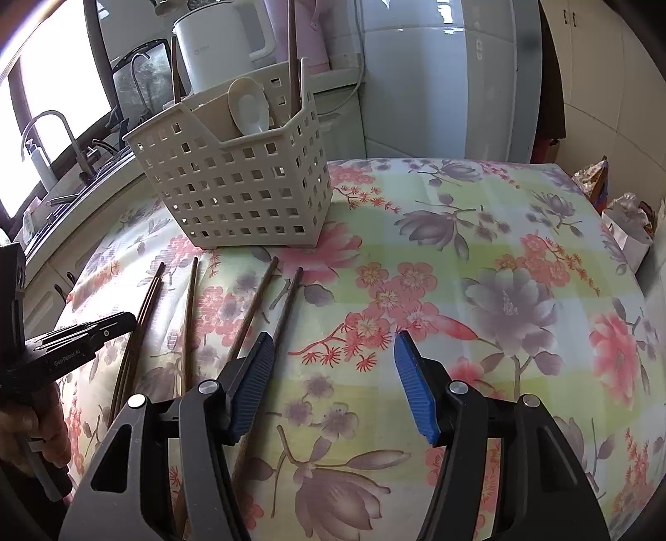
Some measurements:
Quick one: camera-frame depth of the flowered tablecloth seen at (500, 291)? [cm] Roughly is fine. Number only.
16
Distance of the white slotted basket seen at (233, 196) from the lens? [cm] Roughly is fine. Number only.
18
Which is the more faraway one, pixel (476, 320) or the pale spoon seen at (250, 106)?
pale spoon seen at (250, 106)
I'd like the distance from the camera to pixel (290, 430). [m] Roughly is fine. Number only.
0.13
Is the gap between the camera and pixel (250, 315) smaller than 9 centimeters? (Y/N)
N.
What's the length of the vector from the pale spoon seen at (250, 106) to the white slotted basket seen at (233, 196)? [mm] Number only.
85
